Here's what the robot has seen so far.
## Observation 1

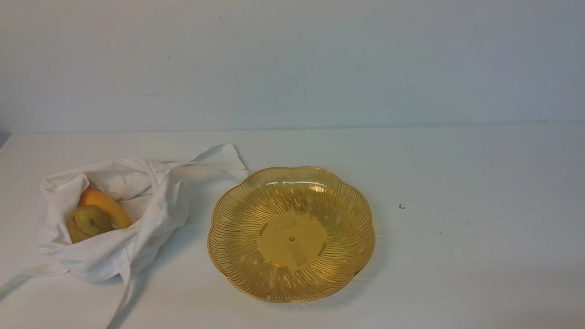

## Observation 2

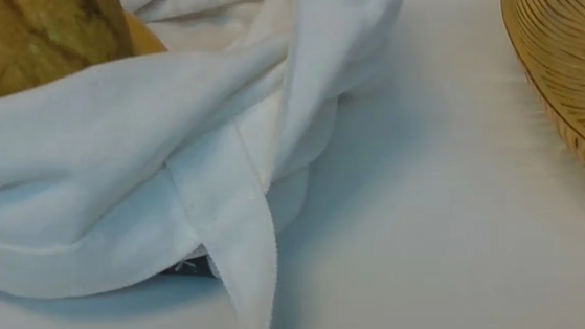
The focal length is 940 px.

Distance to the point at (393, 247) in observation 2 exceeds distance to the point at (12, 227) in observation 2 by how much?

Something like 0.077 m.

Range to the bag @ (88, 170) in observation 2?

It's 0.245 m away.

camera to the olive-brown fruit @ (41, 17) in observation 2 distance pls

Close to 0.252 m.

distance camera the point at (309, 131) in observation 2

Somewhere near 0.285 m.

